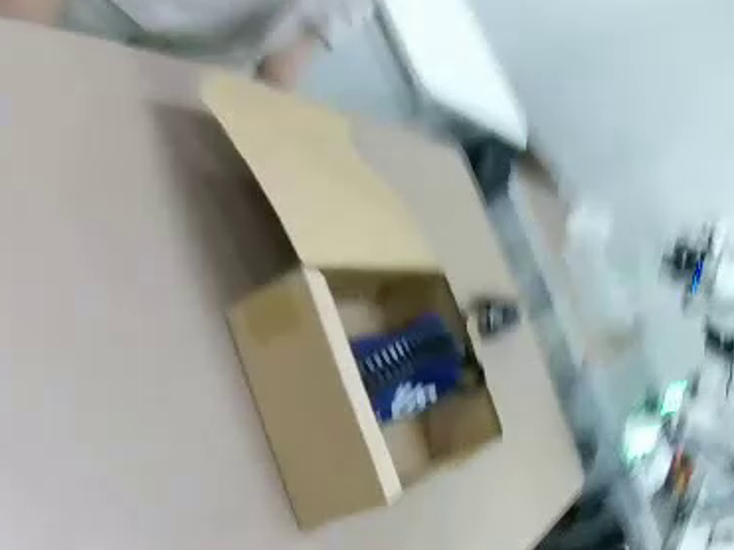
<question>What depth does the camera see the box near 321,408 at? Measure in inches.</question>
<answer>20.5 in</answer>
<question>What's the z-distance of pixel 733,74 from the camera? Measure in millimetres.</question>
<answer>2955 mm</answer>
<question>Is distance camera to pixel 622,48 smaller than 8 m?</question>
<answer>Yes</answer>
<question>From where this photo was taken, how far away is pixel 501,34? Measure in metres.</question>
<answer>2.862 m</answer>
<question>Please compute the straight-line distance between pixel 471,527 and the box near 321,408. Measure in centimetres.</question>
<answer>31.4 cm</answer>
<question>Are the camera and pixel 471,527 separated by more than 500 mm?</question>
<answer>Yes</answer>
